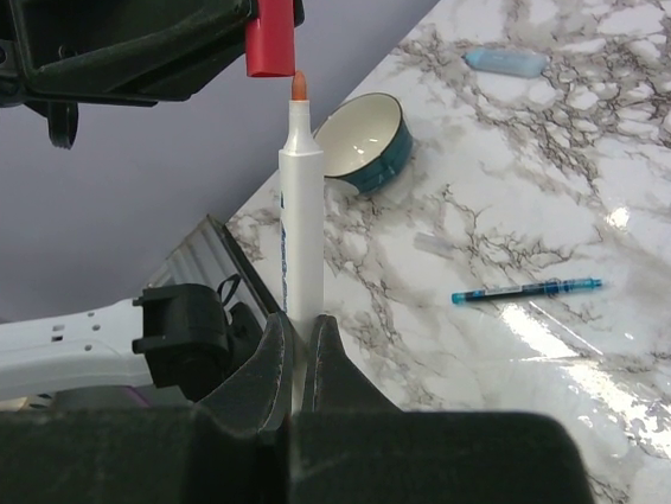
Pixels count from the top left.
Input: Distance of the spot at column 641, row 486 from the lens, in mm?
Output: 284 millimetres
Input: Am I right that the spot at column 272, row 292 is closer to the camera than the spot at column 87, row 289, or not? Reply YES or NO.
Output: YES
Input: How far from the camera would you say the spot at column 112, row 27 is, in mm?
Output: 141 millimetres
